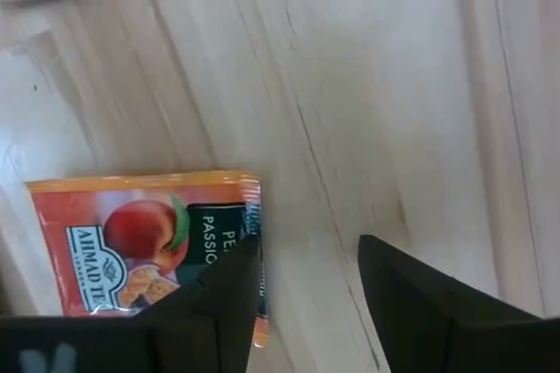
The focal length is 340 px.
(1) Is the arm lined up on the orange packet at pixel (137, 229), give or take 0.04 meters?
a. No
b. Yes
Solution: a
